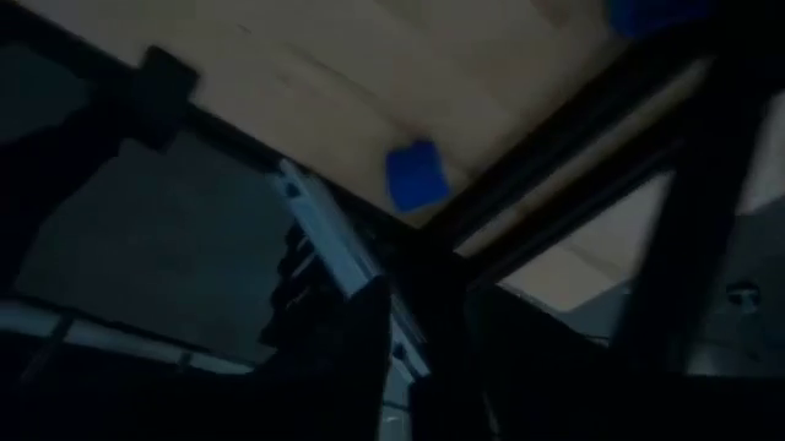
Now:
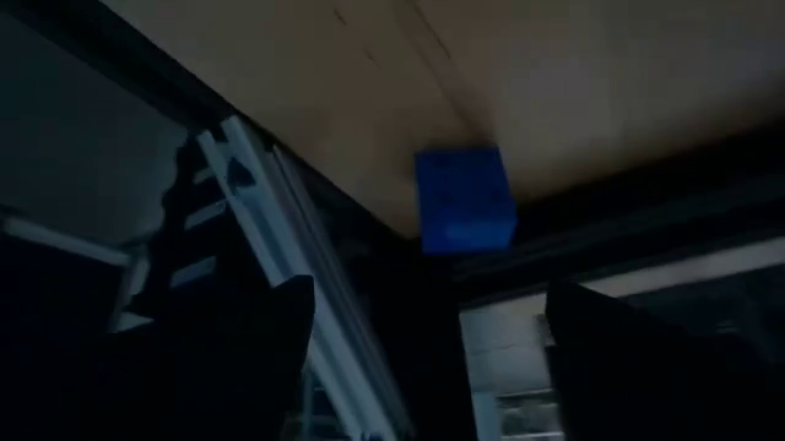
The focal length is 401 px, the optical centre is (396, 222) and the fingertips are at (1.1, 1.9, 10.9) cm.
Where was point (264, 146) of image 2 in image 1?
[303, 174]
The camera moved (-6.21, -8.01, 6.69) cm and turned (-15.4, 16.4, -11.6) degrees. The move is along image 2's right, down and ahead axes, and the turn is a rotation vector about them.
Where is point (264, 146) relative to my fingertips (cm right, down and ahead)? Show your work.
Same point in image 1: (303, 174)
Lens distortion: small
Without the rotation = (303, 174) rotated by (15.4, -16.4, 11.6) degrees = (182, 9)
Parallax in y = 9 − 146 = -137 px
Pixels from centre = 9 − 222 = -213 px
Depth = (focal length × move down − pixels from centre × move ahead) ÷ parallax = (401 × (-8.01) − (-213) × 6.69) ÷ (-137) = (-3212.01 − (-1424.97)) ÷ (-137) = -1787.04 ÷ (-137) = 13.0 cm
Right of the camera = (x − centre x) × depth ÷ focal length = (264 − 396) × 13.0 ÷ 401 = -4.3 cm
Down from the camera = (y − centre y) × depth ÷ focal length = (146 − 222) × 13.0 ÷ 401 = -2.5 cm
Offset = (right, down, depth) − fingertips = (-4.3, -2.5, 13.0) − (1.1, 1.9, 10.9) = (-5.4, -4.4, 2.1) cm
Between the fingers? no
